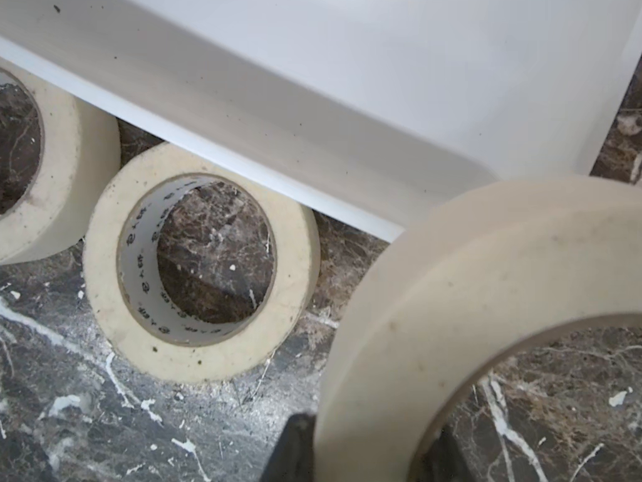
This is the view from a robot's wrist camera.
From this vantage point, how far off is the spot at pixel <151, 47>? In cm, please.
24.9 cm

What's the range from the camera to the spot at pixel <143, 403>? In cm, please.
26.7 cm

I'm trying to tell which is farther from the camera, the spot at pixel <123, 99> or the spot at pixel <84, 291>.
the spot at pixel <84, 291>

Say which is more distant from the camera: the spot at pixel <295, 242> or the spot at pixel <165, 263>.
the spot at pixel <165, 263>

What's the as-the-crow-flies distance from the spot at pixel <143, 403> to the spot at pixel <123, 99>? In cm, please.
16.7 cm

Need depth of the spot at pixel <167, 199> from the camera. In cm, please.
24.2 cm

